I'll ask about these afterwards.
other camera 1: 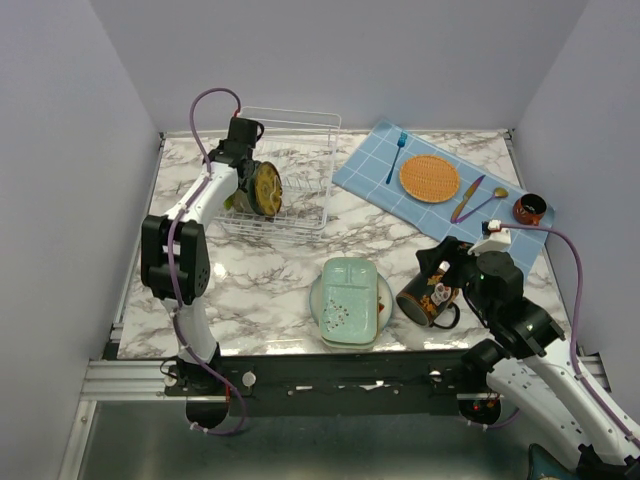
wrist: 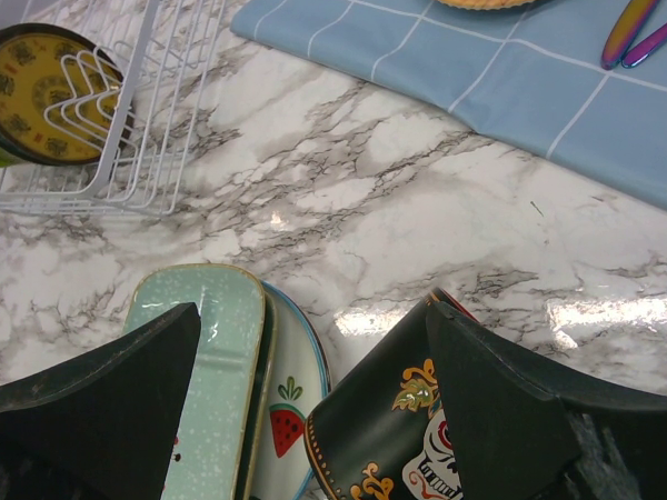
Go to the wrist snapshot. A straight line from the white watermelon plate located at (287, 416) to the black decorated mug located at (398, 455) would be 14 centimetres long.
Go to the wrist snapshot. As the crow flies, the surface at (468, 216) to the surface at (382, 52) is 17 centimetres.
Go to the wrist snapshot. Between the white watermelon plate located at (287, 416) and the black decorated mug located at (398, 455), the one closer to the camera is the black decorated mug.
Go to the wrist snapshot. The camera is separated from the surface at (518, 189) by 31 centimetres.
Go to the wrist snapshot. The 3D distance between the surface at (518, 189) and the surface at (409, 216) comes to 8 centimetres.
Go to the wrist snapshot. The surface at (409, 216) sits 34 centimetres from the camera.
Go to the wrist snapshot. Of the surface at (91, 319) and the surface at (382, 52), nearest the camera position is the surface at (382, 52).
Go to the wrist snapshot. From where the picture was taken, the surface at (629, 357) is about 26 centimetres away.
